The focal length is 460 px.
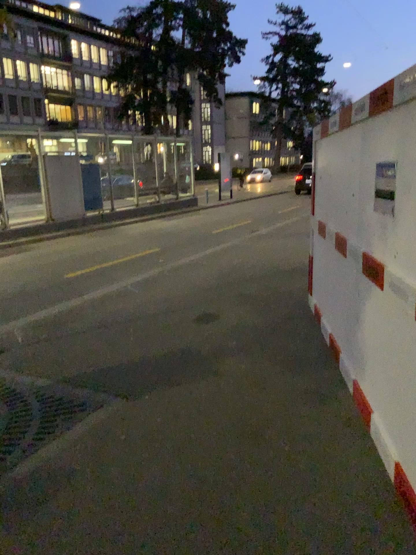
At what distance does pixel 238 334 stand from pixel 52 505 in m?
2.71

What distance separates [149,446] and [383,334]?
1591 mm

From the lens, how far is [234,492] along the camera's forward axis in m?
2.46

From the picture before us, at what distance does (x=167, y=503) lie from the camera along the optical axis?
94.8 inches

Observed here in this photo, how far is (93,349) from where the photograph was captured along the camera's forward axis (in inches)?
178

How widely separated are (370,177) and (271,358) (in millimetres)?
2005

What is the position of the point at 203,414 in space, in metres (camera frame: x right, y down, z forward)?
(-0.02, 1.01, 3.27)

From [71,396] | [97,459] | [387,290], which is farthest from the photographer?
[71,396]

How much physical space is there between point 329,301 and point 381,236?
5.61 ft

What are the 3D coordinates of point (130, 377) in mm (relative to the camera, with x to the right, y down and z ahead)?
(-656, 900, 3914)

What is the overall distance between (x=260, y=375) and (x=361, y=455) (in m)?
1.24

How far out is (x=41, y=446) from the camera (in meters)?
2.96

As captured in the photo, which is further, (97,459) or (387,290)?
(97,459)

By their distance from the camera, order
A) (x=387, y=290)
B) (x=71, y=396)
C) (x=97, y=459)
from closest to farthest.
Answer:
(x=387, y=290)
(x=97, y=459)
(x=71, y=396)

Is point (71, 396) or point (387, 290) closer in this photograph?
point (387, 290)

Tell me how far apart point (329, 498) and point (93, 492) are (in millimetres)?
1262

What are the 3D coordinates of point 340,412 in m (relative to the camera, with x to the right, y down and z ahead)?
(0.93, 0.98, 3.21)

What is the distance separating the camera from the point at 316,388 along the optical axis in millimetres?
3572

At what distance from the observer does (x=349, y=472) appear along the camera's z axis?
2.58 meters

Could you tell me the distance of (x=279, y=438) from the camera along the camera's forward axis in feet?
9.63

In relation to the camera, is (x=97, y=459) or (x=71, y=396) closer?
(x=97, y=459)

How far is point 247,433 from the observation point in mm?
3004

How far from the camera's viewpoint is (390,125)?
2412 millimetres
